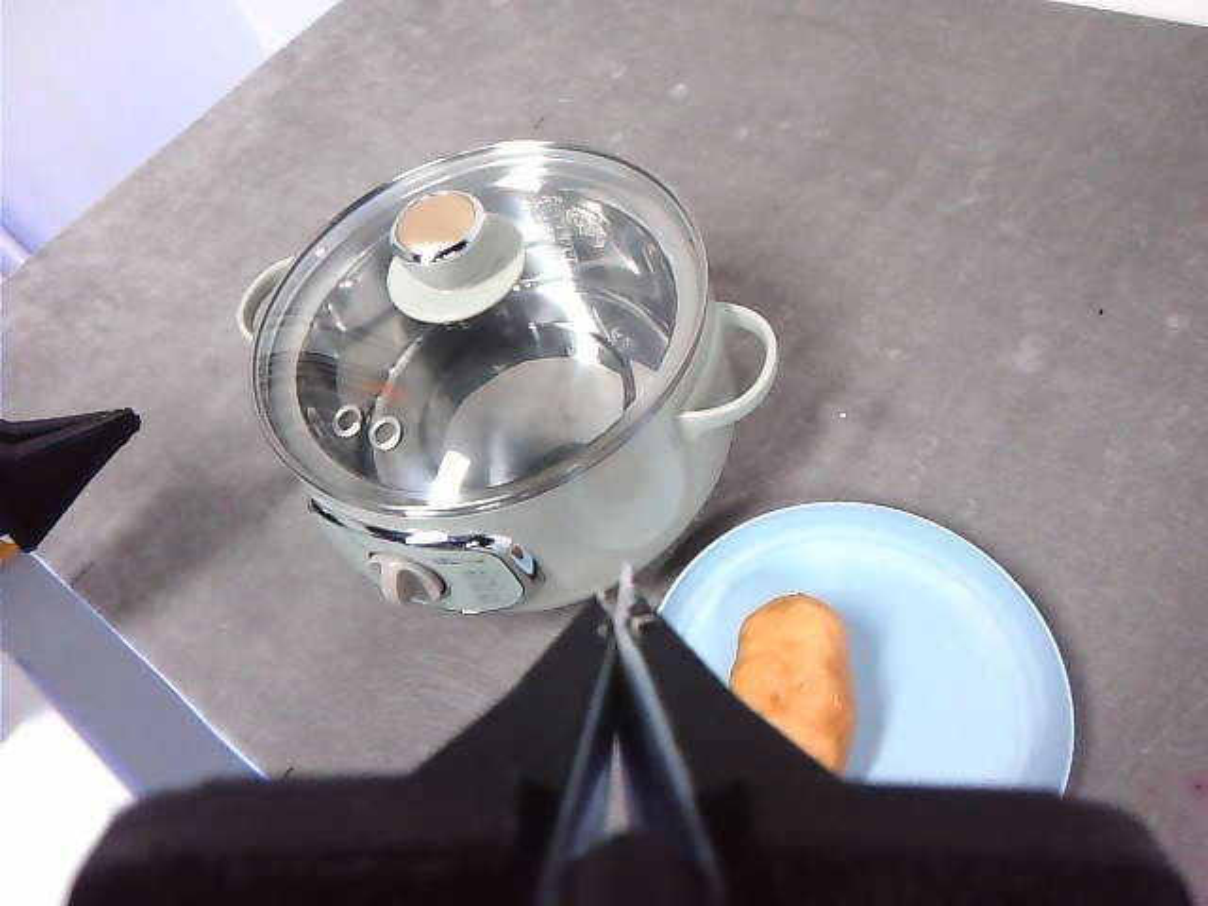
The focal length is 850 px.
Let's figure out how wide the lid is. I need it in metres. 0.239 metres
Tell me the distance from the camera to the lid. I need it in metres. 0.398 metres
